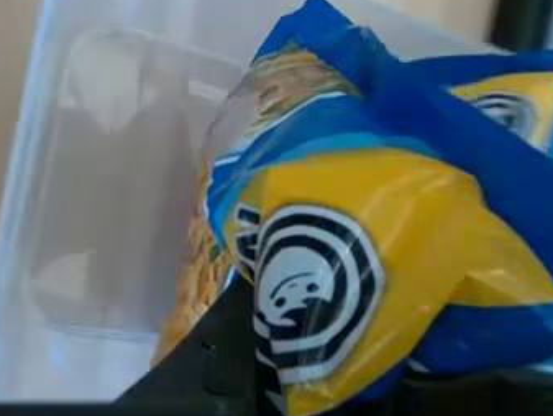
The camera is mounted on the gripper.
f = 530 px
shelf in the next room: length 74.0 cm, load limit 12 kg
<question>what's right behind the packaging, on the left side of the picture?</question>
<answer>a see-through plastic bin</answer>
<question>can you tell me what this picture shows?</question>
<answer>a close-up of shiny blue and yellow food packets with a black and white striped smiley logo, over a clear plastic bin, with dark gripper parts at the bottom edge.</answer>
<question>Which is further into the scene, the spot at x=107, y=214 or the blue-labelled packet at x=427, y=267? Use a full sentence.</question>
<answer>Of the spot at x=107, y=214 and the blue-labelled packet at x=427, y=267, the camera is farther from the spot at x=107, y=214.</answer>
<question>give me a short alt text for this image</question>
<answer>blue and yellow food packets with a smiley face logo in front of a translucent plastic container.</answer>
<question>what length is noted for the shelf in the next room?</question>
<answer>74.0 cm</answer>
